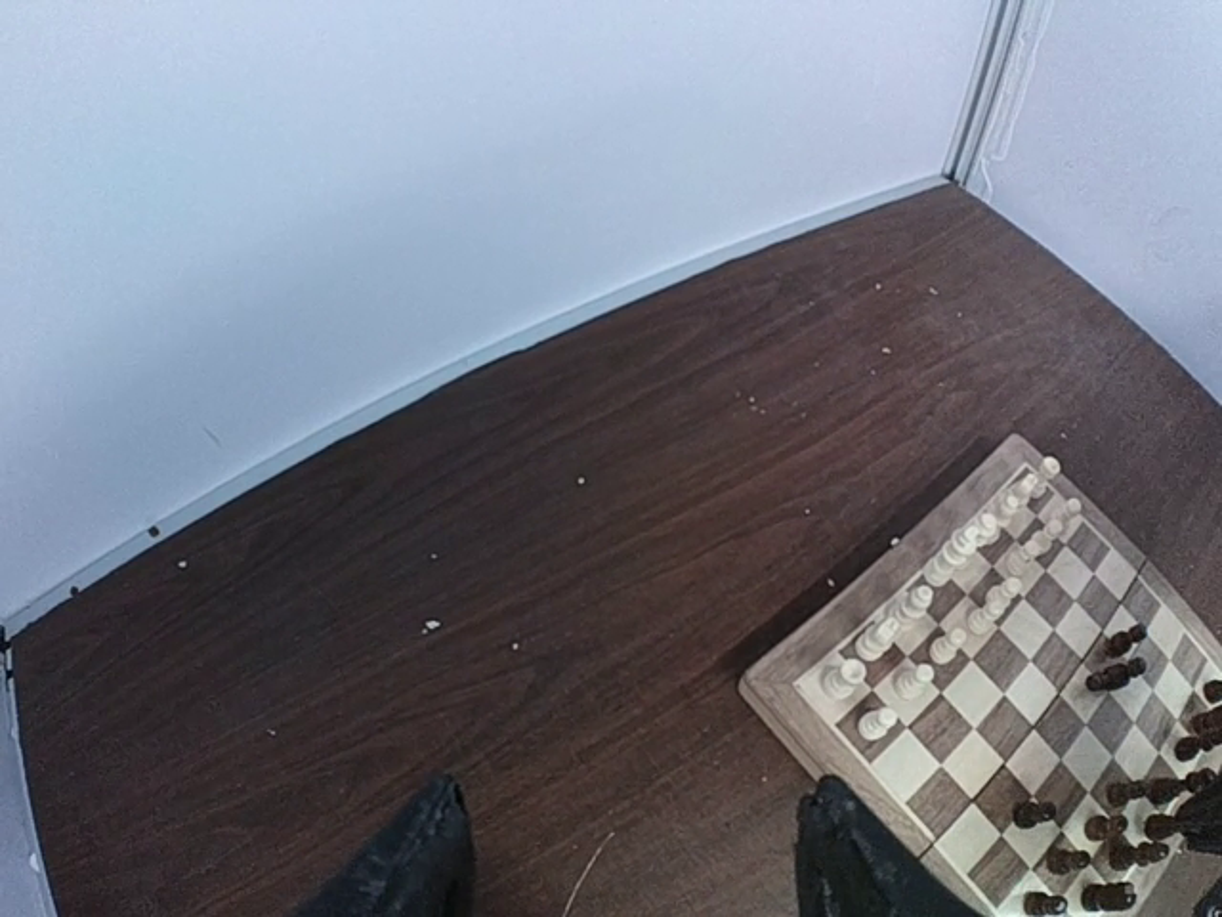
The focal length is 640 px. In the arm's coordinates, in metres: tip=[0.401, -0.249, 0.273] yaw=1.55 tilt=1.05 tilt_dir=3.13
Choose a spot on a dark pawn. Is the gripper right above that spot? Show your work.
Dark pawn: pixel (1121, 640)
Where the gripper would land: (638, 861)
Offset right in the picture ≈ 0.315 m
Offset up in the picture ≈ 0.096 m
Picture right, in the arm's axes = (cos(yaw), sin(yaw)) = (cos(1.55), sin(1.55)) = (0.021, 1.000)
Picture up, in the arm's axes = (-sin(yaw), cos(yaw)) = (-1.000, 0.021)
Move = offset right × picture right + offset up × picture up = 0.315 × (0.021, 1.000) + 0.096 × (-1.000, 0.021) = (-0.089, 0.317) m
Target = tip + move = (0.401, -0.249) + (-0.089, 0.317) = (0.312, 0.068) m
Distance to move = √((-0.089)² + 0.317²) = 0.329 m
Lined up (within 0.02 m)? 0.329 ≥ 0.02, so no
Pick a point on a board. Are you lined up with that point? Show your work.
Board: pixel (1007, 730)
Where the gripper would land: (638, 861)
Offset right in the picture ≈ 0.214 m
Offset up in the picture ≈ 0.052 m
Picture right, in the arm's axes = (cos(yaw), sin(yaw)) = (cos(1.55), sin(1.55)) = (0.021, 1.000)
Picture up, in the arm's axes = (-sin(yaw), cos(yaw)) = (-1.000, 0.021)
Move = offset right × picture right + offset up × picture up = 0.214 × (0.021, 1.000) + 0.052 × (-1.000, 0.021) = (-0.048, 0.215) m
Target = tip + move = (0.401, -0.249) + (-0.048, 0.215) = (0.353, -0.034) m
Distance to move = √((-0.048)² + 0.215²) = 0.220 m
Lined up (within 0.02 m)? 0.220 ≥ 0.02, so no
